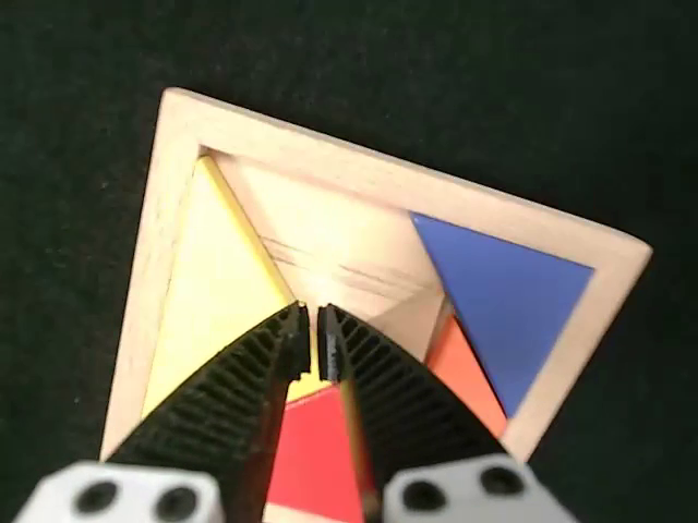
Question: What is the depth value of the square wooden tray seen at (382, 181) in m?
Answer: ~0.122 m

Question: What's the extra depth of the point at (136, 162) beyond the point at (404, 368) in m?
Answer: ~0.023 m

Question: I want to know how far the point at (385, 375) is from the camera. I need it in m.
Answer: ~0.102 m

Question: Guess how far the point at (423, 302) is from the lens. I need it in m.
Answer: ~0.137 m

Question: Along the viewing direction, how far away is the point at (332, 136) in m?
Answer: ~0.123 m

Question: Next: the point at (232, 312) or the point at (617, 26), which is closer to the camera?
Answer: The point at (617, 26)

